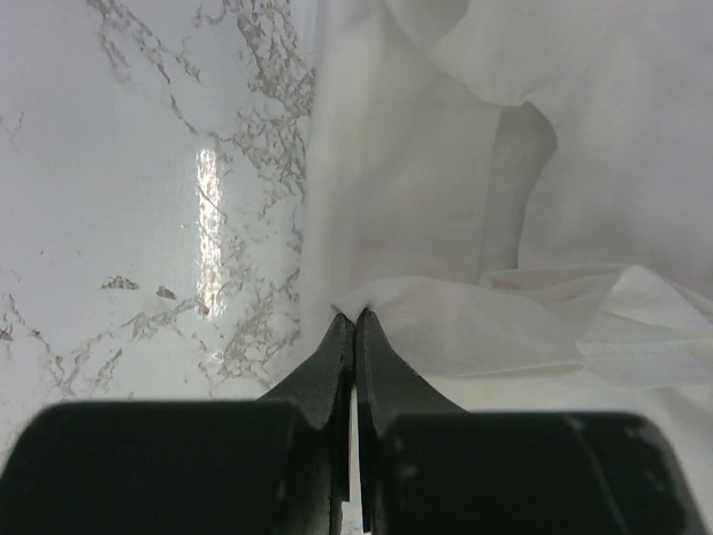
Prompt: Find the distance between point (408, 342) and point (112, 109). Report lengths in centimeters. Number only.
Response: 15.4

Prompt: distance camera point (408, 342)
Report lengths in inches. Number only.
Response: 7.3

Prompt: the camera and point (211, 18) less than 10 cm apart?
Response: no

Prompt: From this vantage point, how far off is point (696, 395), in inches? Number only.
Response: 9.5

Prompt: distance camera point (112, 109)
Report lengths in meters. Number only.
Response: 0.183

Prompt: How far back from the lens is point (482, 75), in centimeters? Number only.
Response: 18.8

